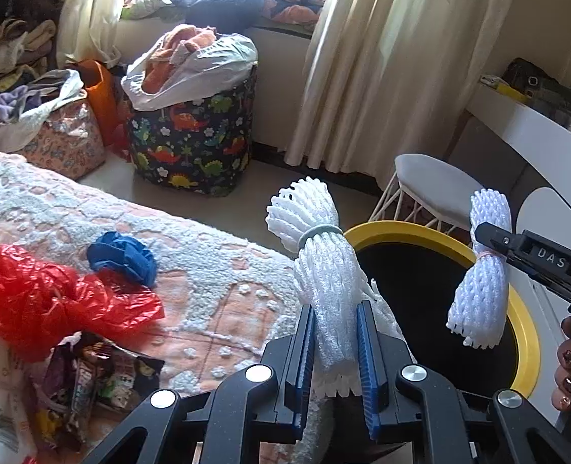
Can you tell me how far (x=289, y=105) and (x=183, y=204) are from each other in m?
0.597

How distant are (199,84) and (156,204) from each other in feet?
1.522

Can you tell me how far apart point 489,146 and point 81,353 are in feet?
4.789

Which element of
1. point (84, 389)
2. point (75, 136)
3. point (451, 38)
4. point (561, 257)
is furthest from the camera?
point (75, 136)

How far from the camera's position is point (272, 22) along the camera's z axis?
1096mm

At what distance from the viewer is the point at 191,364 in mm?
208

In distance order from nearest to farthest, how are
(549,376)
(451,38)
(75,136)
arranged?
1. (549,376)
2. (451,38)
3. (75,136)

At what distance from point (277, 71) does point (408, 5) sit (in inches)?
23.29

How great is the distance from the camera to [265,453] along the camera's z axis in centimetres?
17.5

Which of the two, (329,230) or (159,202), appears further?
(159,202)

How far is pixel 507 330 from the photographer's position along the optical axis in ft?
0.952

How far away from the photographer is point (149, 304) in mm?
225

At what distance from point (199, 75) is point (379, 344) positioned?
0.977 meters

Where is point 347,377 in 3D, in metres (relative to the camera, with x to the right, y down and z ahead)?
(0.023, 0.056, 0.109)

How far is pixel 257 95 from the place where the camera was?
1.258m

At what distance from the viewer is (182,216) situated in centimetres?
108.3

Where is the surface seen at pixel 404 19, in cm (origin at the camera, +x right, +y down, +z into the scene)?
(39.8, -78.5, 88.1)

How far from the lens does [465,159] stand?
117.5 cm

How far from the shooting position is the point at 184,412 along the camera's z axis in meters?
0.069

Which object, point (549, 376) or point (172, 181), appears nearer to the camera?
point (549, 376)

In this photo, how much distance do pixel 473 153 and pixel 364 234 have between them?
1135 millimetres

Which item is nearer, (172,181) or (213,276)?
(213,276)

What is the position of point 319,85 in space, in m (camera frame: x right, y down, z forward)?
(0.110, -0.542, 1.060)
